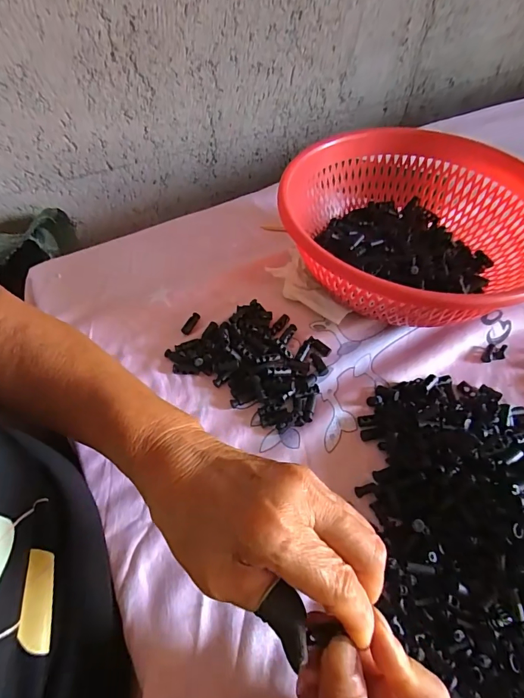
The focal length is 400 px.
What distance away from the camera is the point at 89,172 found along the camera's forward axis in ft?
2.216

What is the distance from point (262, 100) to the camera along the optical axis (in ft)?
2.382

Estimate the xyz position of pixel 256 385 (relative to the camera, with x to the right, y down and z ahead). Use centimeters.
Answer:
(-0.5, 3.3, 35.9)

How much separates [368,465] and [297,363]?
109mm

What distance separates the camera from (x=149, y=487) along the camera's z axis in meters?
0.220

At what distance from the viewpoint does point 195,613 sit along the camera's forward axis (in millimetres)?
262

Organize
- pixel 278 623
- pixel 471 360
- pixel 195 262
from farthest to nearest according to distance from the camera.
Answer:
pixel 195 262 > pixel 471 360 > pixel 278 623

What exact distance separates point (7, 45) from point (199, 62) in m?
0.263

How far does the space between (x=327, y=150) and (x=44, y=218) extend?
491mm

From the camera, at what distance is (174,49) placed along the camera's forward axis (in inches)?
23.87

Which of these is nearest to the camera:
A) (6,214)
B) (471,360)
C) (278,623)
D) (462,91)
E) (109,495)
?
(278,623)

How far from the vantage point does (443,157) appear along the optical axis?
0.463 meters

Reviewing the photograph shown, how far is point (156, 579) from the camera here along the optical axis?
10.71 inches

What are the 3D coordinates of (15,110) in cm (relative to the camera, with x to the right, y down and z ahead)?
(-35.3, -34.0, 57.0)

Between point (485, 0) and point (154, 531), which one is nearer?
point (154, 531)

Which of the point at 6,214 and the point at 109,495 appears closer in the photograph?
the point at 109,495

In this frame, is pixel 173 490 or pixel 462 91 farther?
pixel 462 91

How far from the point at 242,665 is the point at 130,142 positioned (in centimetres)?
72.0

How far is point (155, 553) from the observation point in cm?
28.2

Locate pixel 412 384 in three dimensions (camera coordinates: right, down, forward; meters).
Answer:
(0.131, 0.032, 0.361)

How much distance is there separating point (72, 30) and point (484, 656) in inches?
30.60

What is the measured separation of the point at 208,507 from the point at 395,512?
0.164 metres

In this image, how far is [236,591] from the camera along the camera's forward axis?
0.645 ft
